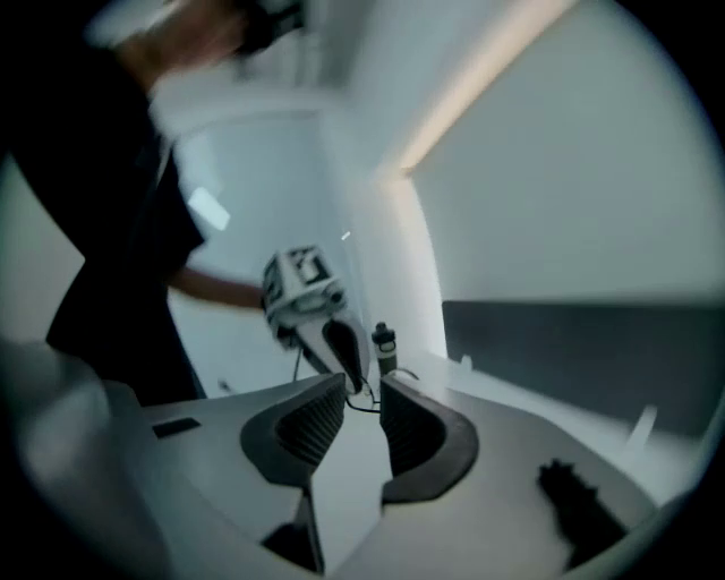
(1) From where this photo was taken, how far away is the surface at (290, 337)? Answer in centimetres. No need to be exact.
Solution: 21 centimetres
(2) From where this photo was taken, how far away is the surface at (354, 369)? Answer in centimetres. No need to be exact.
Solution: 20 centimetres
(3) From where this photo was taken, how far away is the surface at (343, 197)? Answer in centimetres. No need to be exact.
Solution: 80 centimetres
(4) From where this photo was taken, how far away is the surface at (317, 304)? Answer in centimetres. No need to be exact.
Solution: 21 centimetres
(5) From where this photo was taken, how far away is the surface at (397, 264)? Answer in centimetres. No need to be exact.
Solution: 84 centimetres
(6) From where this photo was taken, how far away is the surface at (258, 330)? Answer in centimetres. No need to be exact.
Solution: 68 centimetres
